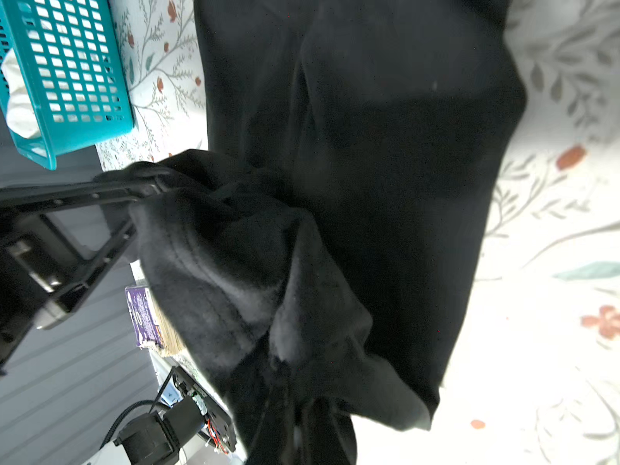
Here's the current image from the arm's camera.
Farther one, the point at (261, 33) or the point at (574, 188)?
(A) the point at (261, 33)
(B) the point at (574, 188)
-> (A) the point at (261, 33)
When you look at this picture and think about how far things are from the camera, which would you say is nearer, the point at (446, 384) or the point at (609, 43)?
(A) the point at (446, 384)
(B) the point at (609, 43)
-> (B) the point at (609, 43)
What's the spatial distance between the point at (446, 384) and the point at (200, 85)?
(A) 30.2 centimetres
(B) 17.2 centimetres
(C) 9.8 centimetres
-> (A) 30.2 centimetres
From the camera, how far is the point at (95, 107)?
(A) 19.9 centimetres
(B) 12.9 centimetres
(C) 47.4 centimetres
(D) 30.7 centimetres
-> (D) 30.7 centimetres
